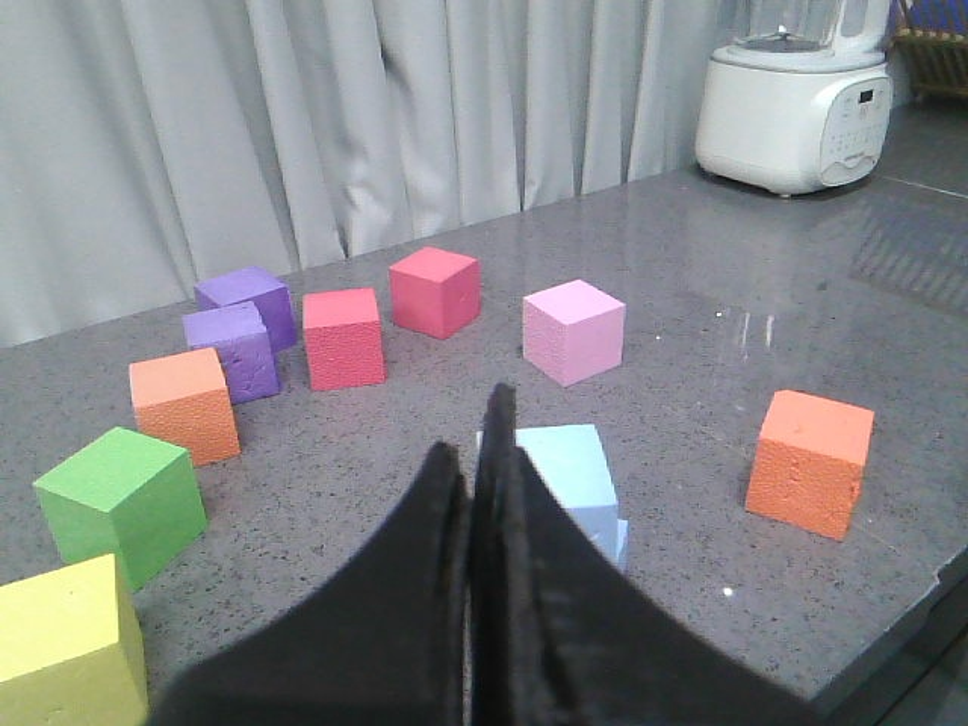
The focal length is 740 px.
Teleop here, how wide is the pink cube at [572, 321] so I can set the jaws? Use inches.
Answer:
approx. 3.2 in
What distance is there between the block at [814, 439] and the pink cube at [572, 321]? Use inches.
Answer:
approx. 7.9 in
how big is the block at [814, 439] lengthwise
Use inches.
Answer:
approx. 3.2 in
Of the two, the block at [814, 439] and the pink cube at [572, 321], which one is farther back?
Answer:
the pink cube
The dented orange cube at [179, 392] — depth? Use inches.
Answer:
approx. 20.0 in
